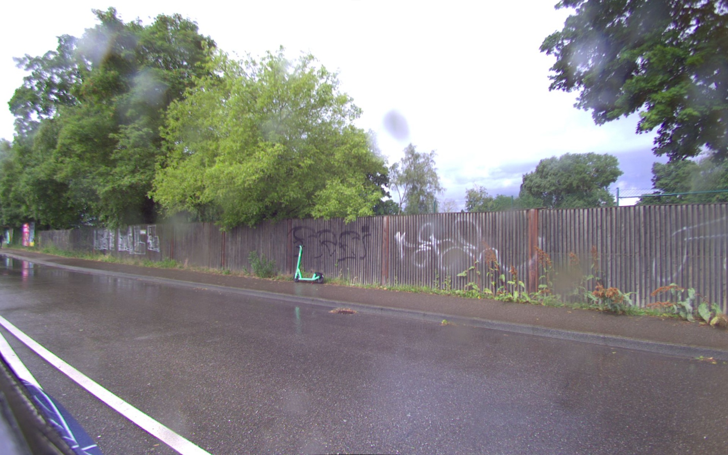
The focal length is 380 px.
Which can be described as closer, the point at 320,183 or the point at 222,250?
the point at 320,183

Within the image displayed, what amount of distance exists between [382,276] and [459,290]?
7.93 ft

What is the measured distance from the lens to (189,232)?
17.2 metres

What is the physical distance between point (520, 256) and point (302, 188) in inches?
291

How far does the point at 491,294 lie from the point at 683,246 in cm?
369

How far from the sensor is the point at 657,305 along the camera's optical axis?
23.5ft

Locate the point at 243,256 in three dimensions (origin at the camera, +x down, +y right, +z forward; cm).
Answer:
(114, -448, 1476)

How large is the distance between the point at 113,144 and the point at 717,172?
9938cm

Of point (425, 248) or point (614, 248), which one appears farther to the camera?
point (425, 248)

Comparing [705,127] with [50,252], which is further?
[50,252]

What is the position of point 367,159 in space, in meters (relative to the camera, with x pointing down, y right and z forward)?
(-2.48, 0.35, 14.36)

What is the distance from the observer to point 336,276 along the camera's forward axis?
12.0 metres

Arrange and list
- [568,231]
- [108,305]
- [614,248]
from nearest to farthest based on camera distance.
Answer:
[614,248]
[568,231]
[108,305]

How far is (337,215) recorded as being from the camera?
12.7 metres

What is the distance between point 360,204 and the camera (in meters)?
11.9

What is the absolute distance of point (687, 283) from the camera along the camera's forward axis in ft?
23.0

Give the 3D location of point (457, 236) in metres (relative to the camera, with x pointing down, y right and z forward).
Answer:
(0.24, 2.54, 9.67)

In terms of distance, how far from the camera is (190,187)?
40.8ft

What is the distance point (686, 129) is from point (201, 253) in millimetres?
18835

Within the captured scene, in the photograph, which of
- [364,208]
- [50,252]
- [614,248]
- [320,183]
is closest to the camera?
[614,248]

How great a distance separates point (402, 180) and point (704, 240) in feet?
222

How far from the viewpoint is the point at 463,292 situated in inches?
364

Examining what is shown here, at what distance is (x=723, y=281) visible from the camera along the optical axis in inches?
265
